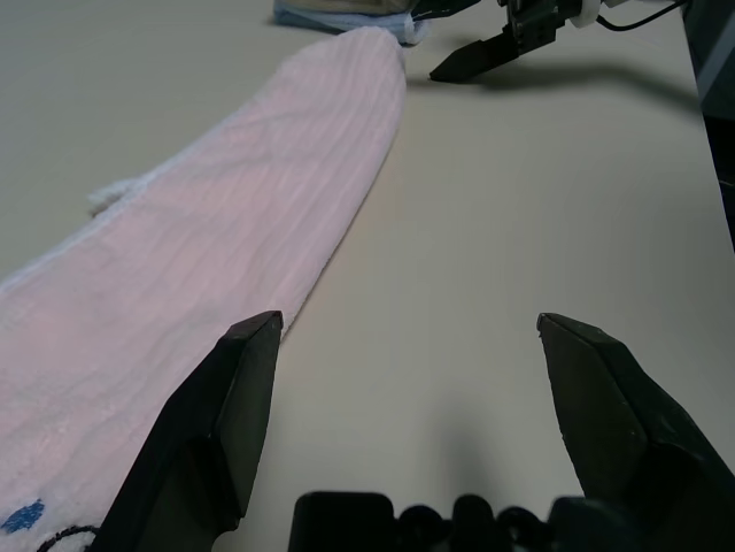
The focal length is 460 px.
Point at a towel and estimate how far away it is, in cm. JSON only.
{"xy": [409, 31], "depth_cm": 46.3}
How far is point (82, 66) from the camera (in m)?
0.393
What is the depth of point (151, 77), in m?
0.384
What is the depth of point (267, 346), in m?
0.112
